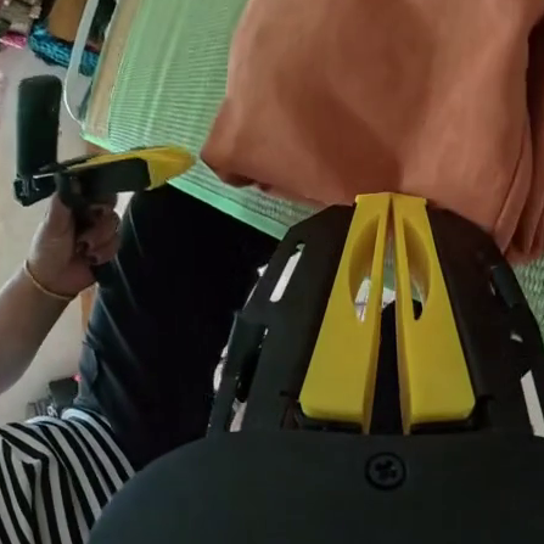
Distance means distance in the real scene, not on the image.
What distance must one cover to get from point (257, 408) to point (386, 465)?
28mm

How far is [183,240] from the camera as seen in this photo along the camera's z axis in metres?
0.479

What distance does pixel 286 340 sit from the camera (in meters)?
0.078

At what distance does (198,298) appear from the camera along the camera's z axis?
19.22 inches

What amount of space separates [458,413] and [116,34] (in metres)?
1.158

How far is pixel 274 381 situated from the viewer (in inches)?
2.84

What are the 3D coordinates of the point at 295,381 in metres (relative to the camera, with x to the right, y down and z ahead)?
(0.004, 0.023, 0.071)

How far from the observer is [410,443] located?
0.167ft

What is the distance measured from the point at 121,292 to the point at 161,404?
15.9 cm

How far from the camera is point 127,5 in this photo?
0.792 m

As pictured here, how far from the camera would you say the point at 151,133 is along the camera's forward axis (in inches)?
21.92

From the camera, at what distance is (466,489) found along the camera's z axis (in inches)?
1.68

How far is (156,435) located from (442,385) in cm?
46.8

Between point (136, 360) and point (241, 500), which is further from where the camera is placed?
point (136, 360)

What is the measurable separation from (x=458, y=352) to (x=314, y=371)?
3.1cm

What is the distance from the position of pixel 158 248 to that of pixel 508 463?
1.585 feet

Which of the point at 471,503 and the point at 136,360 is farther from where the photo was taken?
the point at 136,360

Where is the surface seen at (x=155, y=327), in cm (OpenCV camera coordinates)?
(-16.2, 7.8, 47.6)

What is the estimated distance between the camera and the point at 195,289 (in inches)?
19.16

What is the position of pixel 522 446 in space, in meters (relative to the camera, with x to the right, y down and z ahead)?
(0.038, 0.032, 0.044)
